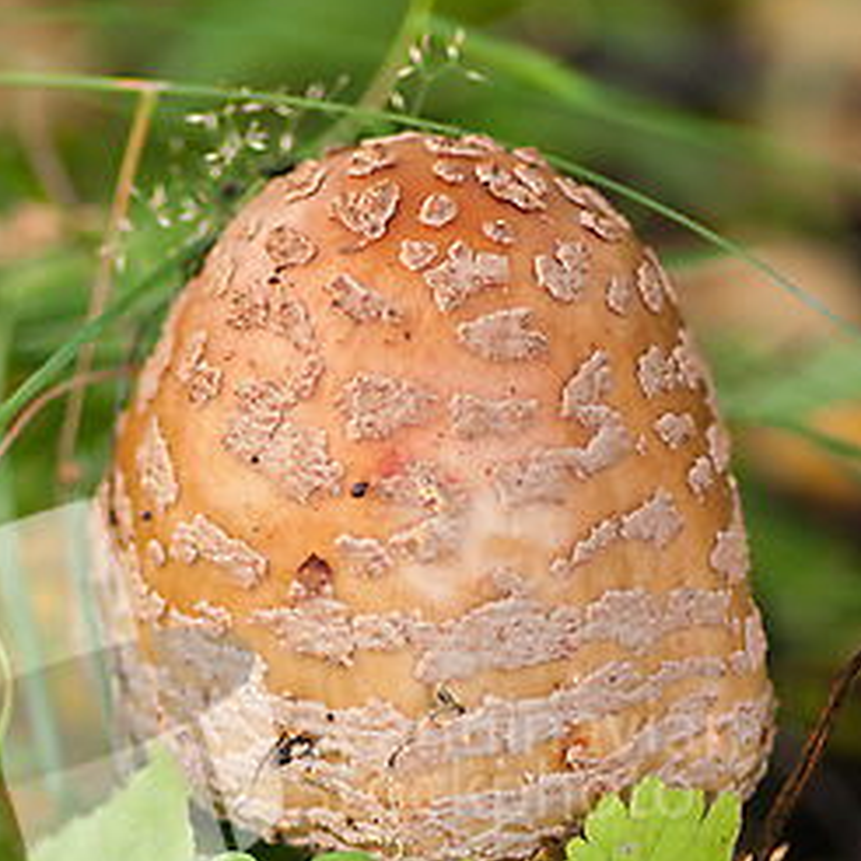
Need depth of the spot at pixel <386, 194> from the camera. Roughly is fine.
Approximately 0.21 metres.

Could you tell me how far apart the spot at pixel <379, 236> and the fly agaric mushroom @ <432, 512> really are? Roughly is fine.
Approximately 0.03 metres.

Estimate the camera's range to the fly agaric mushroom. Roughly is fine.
Approximately 0.20 metres.

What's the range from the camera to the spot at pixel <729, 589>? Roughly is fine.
Approximately 0.22 metres.

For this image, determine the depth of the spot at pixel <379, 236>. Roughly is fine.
Approximately 0.21 metres.

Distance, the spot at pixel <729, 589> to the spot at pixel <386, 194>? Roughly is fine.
Approximately 0.05 metres.

